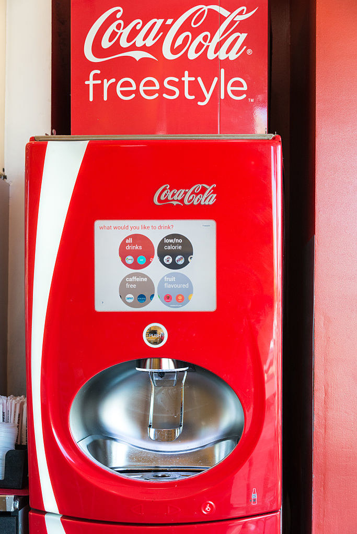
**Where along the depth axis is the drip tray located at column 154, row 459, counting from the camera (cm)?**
about 190.6 cm

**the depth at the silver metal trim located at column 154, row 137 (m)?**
about 1.854 m

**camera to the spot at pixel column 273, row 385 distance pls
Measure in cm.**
about 180.5 cm

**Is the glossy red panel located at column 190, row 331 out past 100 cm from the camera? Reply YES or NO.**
YES

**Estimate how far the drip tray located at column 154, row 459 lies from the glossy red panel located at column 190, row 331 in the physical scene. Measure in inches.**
about 15.0 in

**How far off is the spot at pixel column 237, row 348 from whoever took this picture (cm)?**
about 179.5 cm

